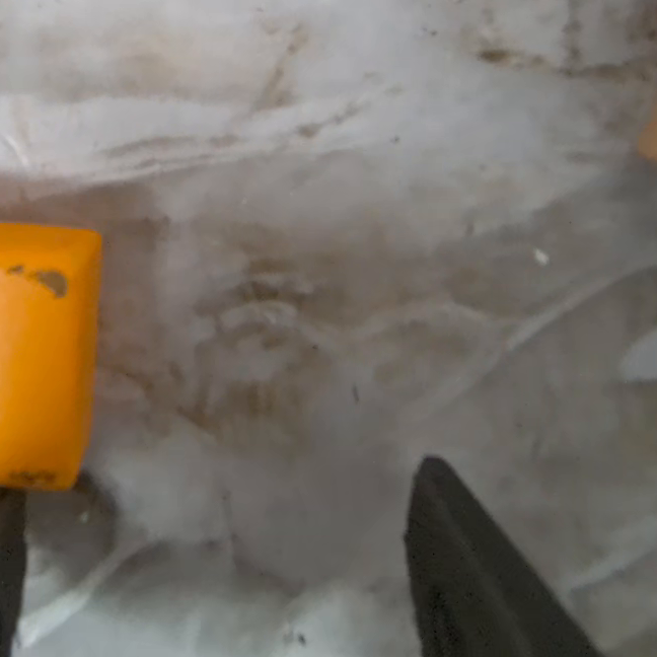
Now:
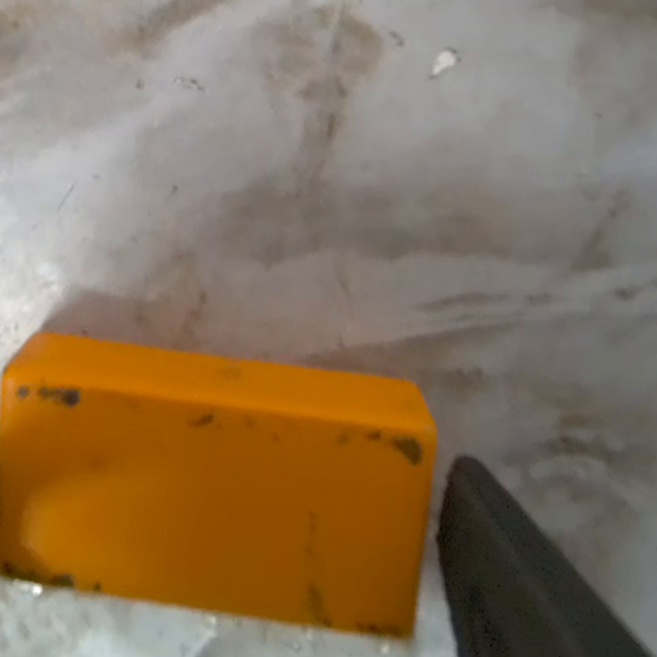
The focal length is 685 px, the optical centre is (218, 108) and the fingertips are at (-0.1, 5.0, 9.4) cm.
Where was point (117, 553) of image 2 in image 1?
out of view
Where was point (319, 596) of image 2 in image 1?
out of view
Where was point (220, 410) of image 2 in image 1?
out of view
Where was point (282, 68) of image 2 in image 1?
out of view
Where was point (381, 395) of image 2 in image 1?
[43, 236]
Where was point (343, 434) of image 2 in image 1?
out of view
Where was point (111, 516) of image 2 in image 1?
out of view
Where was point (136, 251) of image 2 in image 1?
out of view
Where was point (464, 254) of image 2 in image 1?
[146, 97]
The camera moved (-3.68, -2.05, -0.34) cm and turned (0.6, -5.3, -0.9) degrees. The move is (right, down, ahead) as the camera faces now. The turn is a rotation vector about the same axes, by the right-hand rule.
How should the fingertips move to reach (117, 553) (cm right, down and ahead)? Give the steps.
In image 1: out of view, so can't triangulate
Depth ≈ 9.1 cm
Right of the camera ≈ -1.3 cm
Down from the camera ≈ 5.5 cm
From the fingertips = (right, down, depth) - fingertips = (-1.3, 5.5, 9.1) - (-0.1, 5.0, 9.4) = (-1.2, 0.5, -0.3) cm
Is that point where the fingertips would close? yes
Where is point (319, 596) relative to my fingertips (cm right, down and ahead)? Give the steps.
In image 1: out of view, so can't triangulate
Depth ≈ 8.9 cm
Right of the camera ≈ 1.3 cm
Down from the camera ≈ 6.0 cm
From the fingertips = (right, down, depth) - fingertips = (1.3, 6.0, 8.9) - (-0.1, 5.0, 9.4) = (1.4, 1.0, -0.5) cm
Is that point where the fingertips would close? yes
